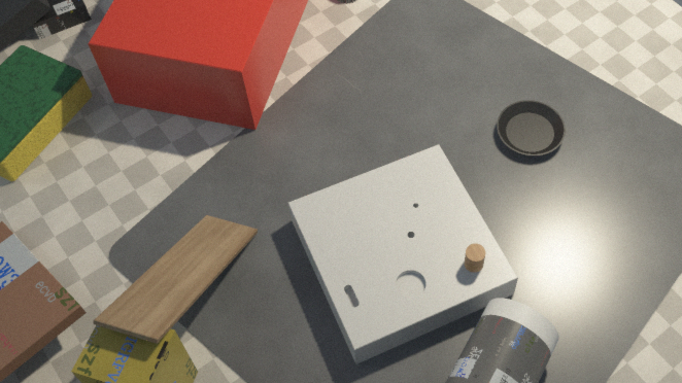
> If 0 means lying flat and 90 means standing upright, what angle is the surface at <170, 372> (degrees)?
90 deg
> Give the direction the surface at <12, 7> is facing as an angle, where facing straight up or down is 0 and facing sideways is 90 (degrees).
24 deg
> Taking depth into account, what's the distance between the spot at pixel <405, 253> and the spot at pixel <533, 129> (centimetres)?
18.2 centimetres
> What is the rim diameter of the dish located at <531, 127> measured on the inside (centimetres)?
5.8 centimetres
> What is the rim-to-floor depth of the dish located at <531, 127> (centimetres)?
0.7 centimetres
